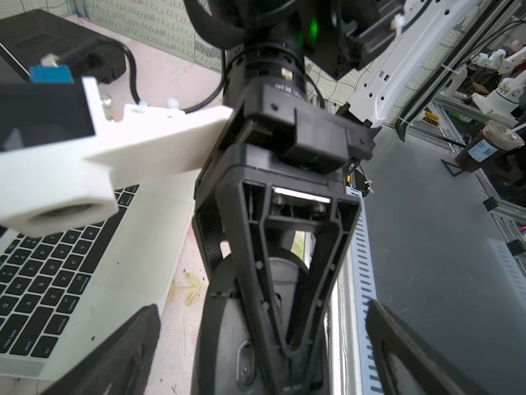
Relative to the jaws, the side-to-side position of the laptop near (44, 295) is 246 mm to the left.
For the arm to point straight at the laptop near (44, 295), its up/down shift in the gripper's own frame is 122 mm down.
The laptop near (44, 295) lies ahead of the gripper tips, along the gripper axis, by 112 mm.
